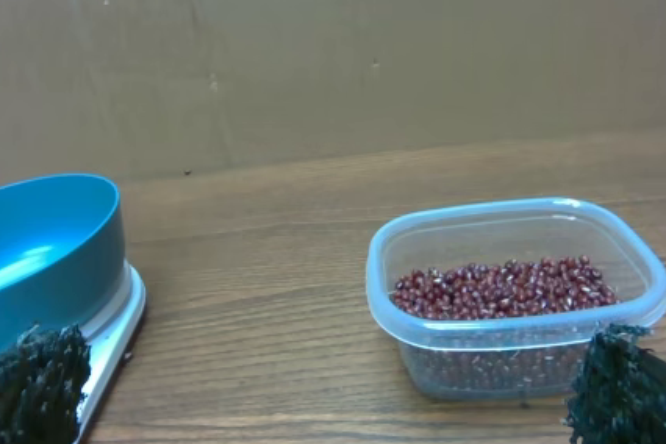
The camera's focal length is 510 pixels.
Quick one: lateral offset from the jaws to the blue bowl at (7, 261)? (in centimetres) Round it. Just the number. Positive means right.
-27
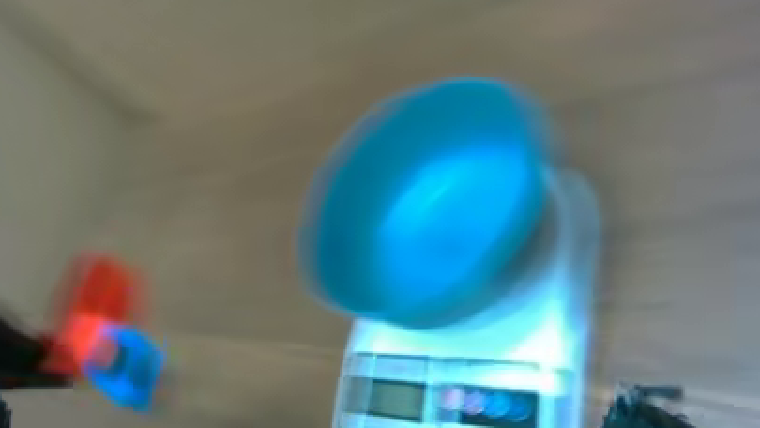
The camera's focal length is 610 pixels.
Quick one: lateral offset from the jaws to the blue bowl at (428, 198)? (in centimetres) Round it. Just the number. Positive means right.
9
